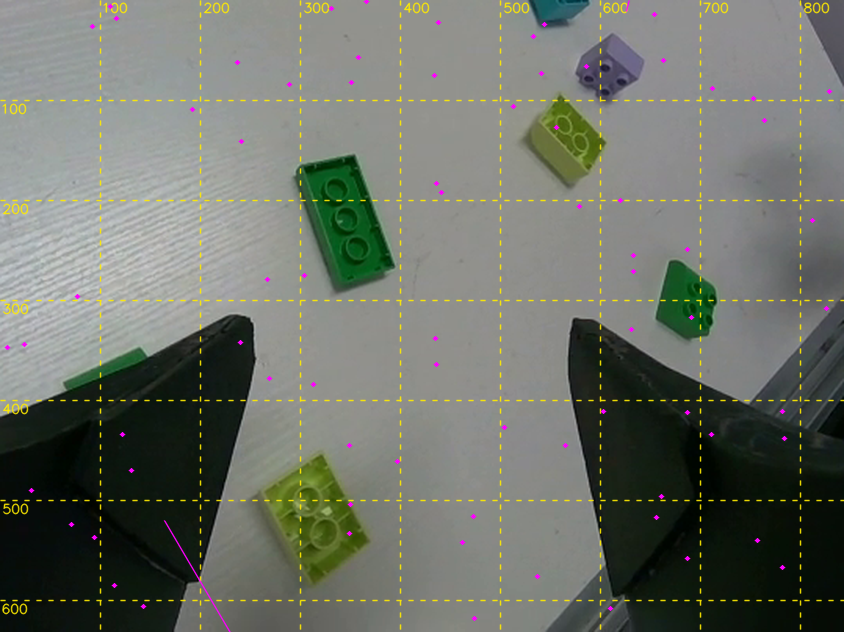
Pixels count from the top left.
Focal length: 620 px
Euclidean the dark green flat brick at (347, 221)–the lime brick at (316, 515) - 14.2 cm
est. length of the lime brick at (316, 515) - 4.7 cm
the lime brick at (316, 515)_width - 3.3 cm
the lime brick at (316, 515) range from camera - 26.8 cm
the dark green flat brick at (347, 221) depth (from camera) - 32.0 cm
